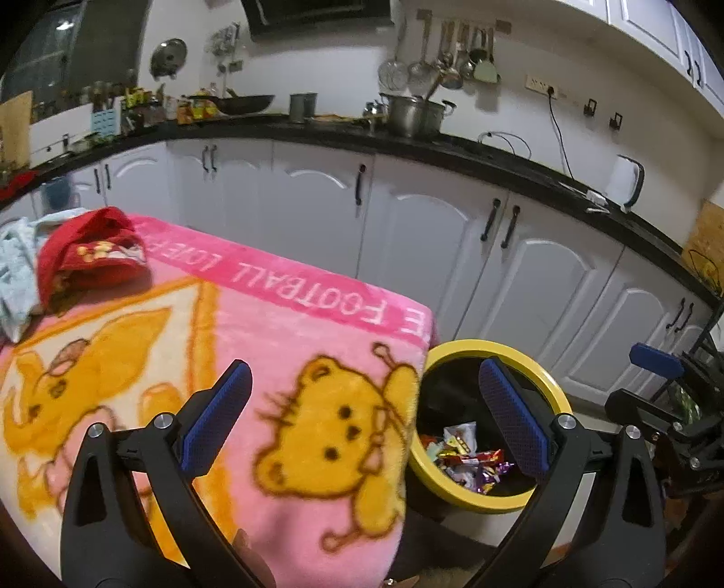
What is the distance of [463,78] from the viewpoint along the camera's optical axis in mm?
908

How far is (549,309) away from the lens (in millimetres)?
712

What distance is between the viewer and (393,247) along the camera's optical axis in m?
0.861

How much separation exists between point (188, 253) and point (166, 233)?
129 millimetres

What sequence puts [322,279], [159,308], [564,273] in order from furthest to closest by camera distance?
[564,273]
[322,279]
[159,308]

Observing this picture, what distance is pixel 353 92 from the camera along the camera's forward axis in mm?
1135

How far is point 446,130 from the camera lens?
1065 millimetres

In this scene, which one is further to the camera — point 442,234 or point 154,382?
point 442,234

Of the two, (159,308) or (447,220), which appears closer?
(159,308)

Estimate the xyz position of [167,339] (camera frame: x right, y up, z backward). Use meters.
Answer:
(-0.229, -0.062, -0.266)

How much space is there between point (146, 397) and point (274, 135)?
90.0cm

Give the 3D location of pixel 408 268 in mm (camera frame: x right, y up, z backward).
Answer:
(146, 61, -874)

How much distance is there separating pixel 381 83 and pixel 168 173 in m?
1.208

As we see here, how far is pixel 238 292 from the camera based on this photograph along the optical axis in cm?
36.0

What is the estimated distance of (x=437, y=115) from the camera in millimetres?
885

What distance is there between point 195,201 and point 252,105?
0.566 meters

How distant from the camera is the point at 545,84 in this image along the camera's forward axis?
0.750 meters

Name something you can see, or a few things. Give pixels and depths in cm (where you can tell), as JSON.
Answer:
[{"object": "red cloth", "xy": [91, 258]}, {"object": "yellow-rimmed black trash bin", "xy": [545, 393]}, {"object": "pale blue cloth", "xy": [17, 276]}, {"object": "pink blanket", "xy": [281, 343], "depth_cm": 29.9}]
